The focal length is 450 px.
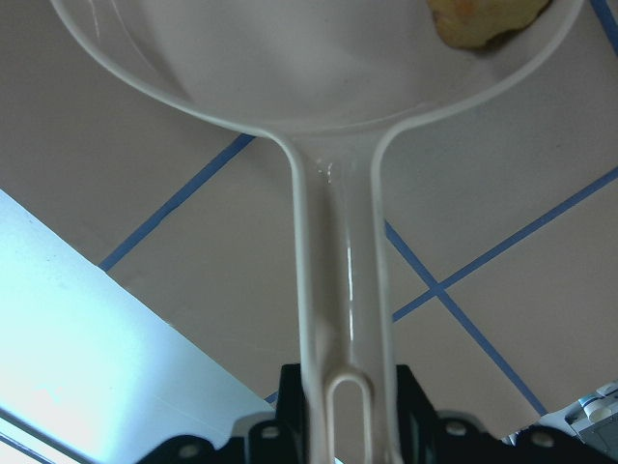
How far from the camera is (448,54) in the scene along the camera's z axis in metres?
0.243

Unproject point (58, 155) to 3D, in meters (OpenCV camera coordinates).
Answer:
(-0.214, -0.066, 0.378)

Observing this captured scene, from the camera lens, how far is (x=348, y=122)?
0.698 feet

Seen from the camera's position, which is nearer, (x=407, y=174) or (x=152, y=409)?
(x=407, y=174)

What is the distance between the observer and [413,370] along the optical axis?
0.493 m

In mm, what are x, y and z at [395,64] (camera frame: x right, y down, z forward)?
(44, -88, 233)

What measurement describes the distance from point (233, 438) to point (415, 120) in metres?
0.125

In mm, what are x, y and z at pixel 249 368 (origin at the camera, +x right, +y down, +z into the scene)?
(-67, 146, 485)

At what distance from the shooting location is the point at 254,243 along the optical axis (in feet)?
1.372

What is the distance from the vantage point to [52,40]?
338 millimetres

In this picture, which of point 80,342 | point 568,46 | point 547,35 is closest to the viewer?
point 547,35

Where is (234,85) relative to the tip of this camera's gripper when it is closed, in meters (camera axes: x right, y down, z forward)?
(-0.050, -0.130, 0.058)

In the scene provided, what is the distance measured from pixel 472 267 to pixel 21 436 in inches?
72.09

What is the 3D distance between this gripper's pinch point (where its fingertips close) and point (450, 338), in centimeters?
34.6

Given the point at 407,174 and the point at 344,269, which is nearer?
the point at 344,269

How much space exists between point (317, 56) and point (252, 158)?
16.3 centimetres

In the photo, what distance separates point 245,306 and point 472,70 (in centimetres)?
30.5

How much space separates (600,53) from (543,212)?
0.137 m

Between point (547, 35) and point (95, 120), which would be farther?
point (95, 120)

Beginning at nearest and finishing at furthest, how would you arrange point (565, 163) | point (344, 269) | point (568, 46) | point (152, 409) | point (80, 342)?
point (344, 269), point (568, 46), point (565, 163), point (80, 342), point (152, 409)

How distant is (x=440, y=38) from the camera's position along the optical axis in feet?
0.804

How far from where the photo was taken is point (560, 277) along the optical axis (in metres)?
0.442

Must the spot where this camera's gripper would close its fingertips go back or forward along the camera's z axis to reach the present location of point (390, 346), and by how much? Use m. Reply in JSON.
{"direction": "back", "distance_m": 0.020}

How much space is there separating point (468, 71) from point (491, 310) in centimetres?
29.3

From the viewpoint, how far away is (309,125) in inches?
8.62

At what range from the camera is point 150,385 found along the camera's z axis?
1.510 m

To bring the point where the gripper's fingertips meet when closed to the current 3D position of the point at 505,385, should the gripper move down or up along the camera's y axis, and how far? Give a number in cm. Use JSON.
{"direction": "down", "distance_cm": 11.3}
